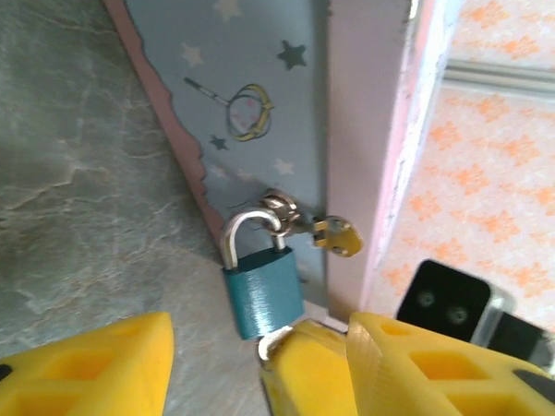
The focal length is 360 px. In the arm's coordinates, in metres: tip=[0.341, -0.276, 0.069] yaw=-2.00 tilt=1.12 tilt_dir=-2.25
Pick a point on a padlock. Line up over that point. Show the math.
Padlock: pixel (261, 291)
Spot straight below the gripper: (101, 258)
Error right in the image ~ 0.017 m
Error up in the image ~ -0.011 m
Image right, in the arm's axes = (cos(yaw), sin(yaw)) = (cos(-2.00), sin(-2.00)) = (-0.416, -0.909)
Image up, in the arm's axes = (-sin(yaw), cos(yaw)) = (0.909, -0.416)
Move = error right * image right + error up * image up = 0.017 * (-0.416, -0.909) + (-0.011) * (0.909, -0.416) = (-0.017, -0.011) m
Target = tip + move = (0.341, -0.276) + (-0.017, -0.011) = (0.324, -0.287) m
Length of the move = sqrt((-0.017)**2 + (-0.011)**2) = 0.02025 m
Lined up already (within 0.02 m)? 0.02025 >= 0.02, so no
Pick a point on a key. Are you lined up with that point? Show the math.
Key: pixel (273, 344)
Spot straight below the gripper: (101, 258)
Error right in the image ~ 0.017 m
Error up in the image ~ -0.039 m
Image right, in the arm's axes = (cos(yaw), sin(yaw)) = (cos(-2.00), sin(-2.00)) = (-0.416, -0.909)
Image up, in the arm's axes = (-sin(yaw), cos(yaw)) = (0.909, -0.416)
Move = error right * image right + error up * image up = 0.017 * (-0.416, -0.909) + (-0.039) * (0.909, -0.416) = (-0.043, 0.001) m
Target = tip + move = (0.341, -0.276) + (-0.043, 0.001) = (0.298, -0.275) m
Length of the move = sqrt((-0.043)**2 + 0.001**2) = 0.043 m
Lined up (within 0.02 m)? 0.043 >= 0.02, so no
